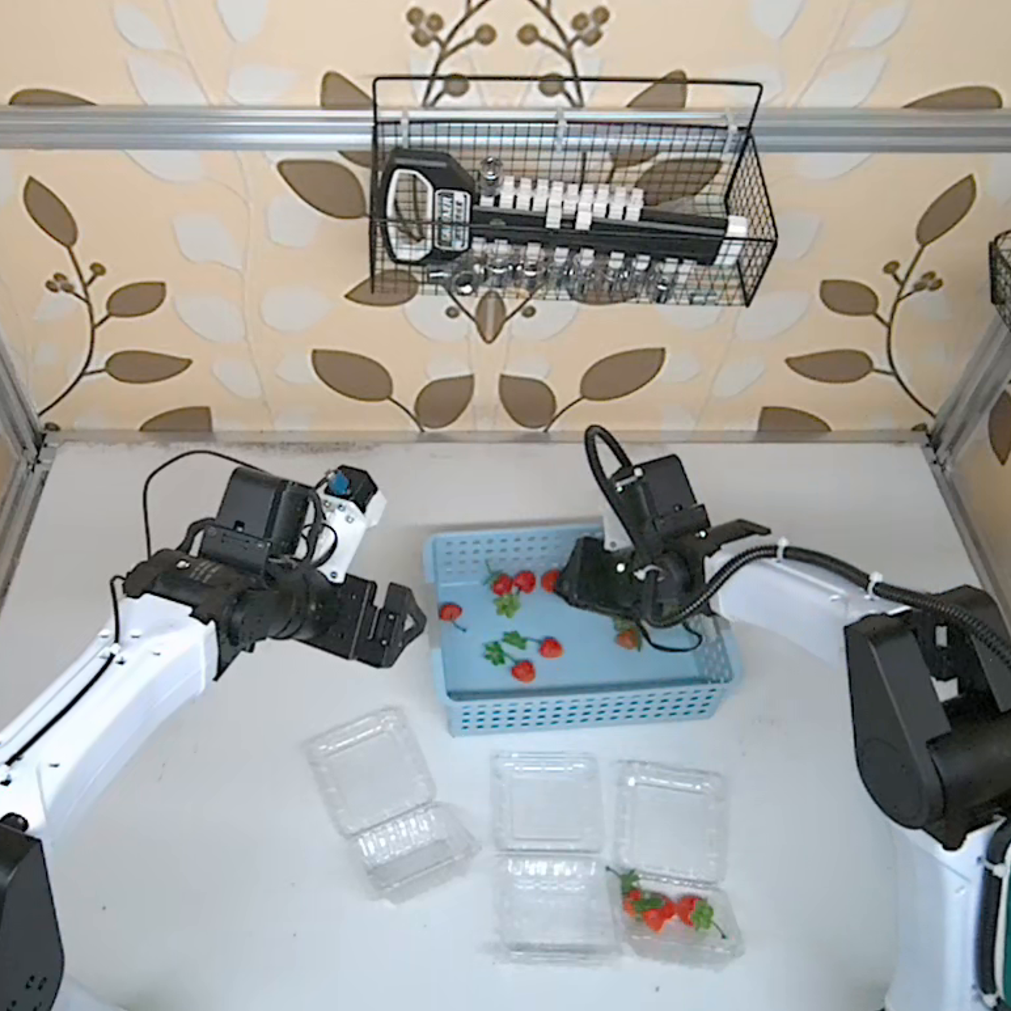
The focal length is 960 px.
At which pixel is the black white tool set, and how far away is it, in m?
(486, 232), 0.874 m
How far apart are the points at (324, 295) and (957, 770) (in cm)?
80.9
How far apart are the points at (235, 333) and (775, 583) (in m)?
0.72
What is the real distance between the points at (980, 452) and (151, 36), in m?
1.07
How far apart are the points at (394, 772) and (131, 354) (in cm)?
60.3
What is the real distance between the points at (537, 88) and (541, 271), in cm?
18.2
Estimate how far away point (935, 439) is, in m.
1.26
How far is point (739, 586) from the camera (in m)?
0.72
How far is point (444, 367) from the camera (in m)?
1.20
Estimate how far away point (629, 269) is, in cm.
90.0
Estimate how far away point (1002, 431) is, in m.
1.18
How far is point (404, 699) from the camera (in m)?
0.96
